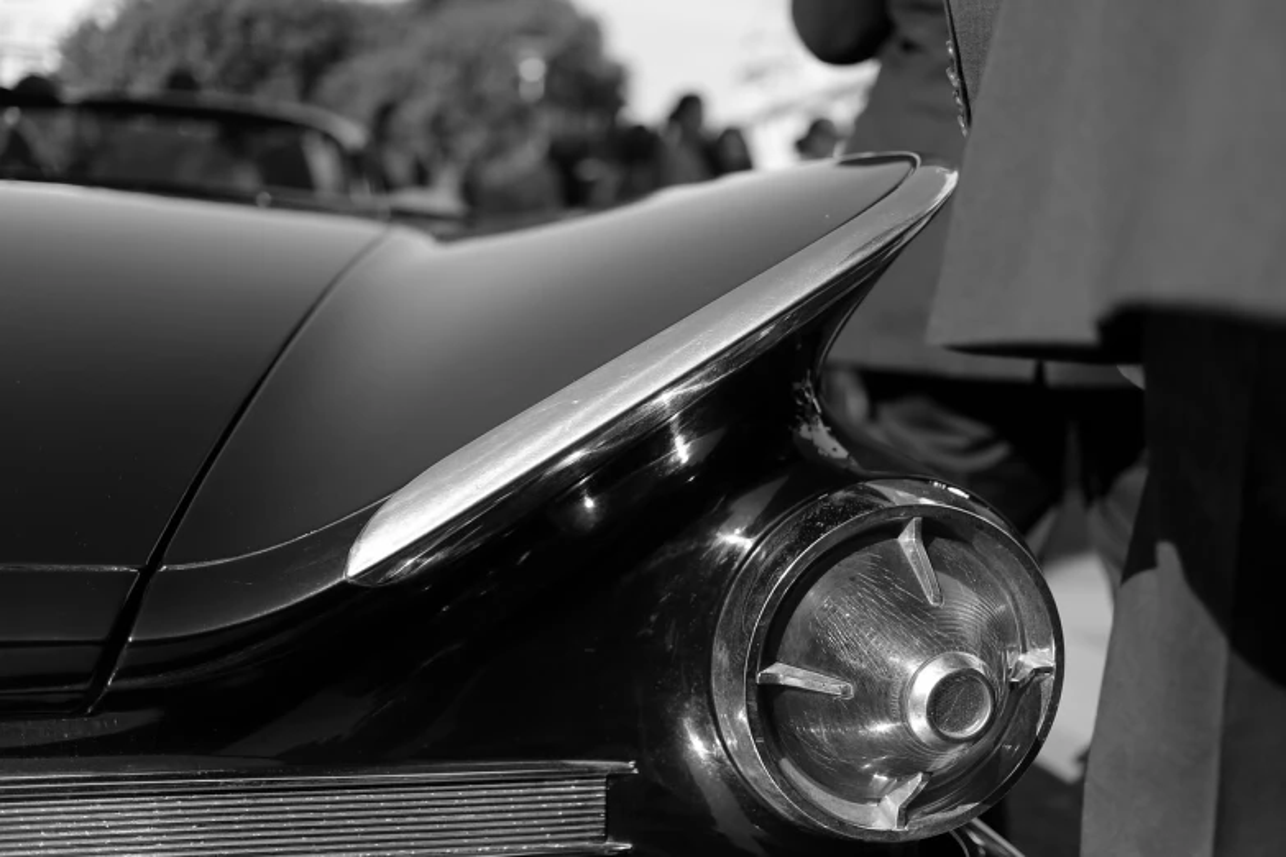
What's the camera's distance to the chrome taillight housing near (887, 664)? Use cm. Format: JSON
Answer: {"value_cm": 99.2}
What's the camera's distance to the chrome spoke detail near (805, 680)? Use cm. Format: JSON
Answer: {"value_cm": 99.3}
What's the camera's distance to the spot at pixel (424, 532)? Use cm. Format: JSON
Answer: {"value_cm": 95.3}
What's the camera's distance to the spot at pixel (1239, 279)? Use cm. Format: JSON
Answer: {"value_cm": 80.5}
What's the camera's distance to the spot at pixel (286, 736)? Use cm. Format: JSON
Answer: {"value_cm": 97.6}
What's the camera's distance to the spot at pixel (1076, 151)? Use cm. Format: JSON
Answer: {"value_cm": 88.6}
